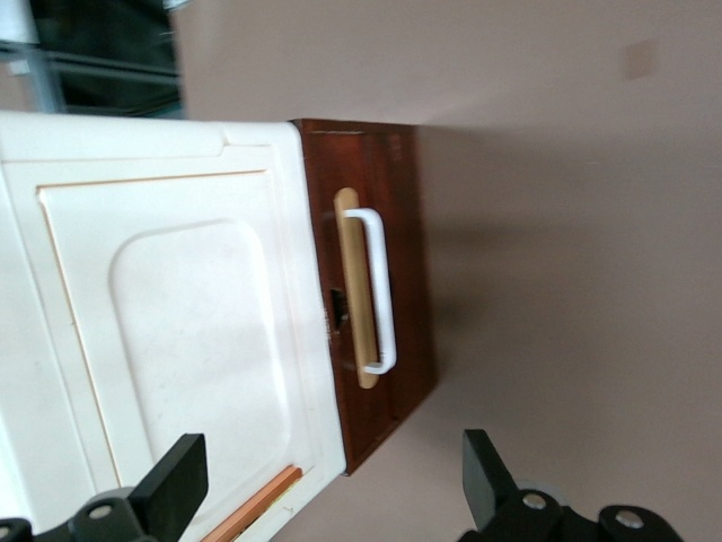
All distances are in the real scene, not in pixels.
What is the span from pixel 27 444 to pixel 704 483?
583 mm

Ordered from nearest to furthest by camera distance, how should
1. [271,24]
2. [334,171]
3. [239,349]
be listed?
[239,349], [334,171], [271,24]

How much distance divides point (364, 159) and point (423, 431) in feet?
1.34

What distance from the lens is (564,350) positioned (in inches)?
19.45

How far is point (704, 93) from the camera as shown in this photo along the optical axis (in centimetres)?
37.0

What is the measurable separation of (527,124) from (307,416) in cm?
36.6

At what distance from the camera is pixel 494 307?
52.9 centimetres

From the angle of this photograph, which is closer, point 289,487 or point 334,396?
point 289,487

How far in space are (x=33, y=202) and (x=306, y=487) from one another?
0.31 metres

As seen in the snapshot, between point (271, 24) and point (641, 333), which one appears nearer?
point (641, 333)

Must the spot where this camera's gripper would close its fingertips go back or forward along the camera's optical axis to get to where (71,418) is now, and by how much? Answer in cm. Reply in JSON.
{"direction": "forward", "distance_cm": 7.9}

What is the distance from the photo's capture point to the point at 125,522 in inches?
3.82

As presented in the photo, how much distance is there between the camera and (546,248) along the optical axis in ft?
1.56

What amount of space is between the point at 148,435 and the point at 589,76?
477 millimetres

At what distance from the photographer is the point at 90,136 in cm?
24.2

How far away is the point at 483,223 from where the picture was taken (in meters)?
0.51

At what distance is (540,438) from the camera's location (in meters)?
0.54

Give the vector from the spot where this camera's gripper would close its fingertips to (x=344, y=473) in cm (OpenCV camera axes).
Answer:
(-0.8, 14.8, 28.1)

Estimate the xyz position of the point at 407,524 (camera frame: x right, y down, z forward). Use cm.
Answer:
(7.1, 40.4, 71.2)

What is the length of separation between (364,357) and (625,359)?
0.903 ft

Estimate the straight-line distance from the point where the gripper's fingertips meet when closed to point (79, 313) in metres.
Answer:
0.17

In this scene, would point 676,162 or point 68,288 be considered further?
point 676,162

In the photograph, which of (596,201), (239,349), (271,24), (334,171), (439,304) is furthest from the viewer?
(271,24)

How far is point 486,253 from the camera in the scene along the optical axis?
0.52 metres

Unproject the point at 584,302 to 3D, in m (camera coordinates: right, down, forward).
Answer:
(0.237, 0.027, 0.468)

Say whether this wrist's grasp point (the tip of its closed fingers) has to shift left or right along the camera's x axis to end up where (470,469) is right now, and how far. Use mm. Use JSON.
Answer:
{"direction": "right", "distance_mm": 45}

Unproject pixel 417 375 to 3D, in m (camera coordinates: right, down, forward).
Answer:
(0.068, 0.124, 0.554)
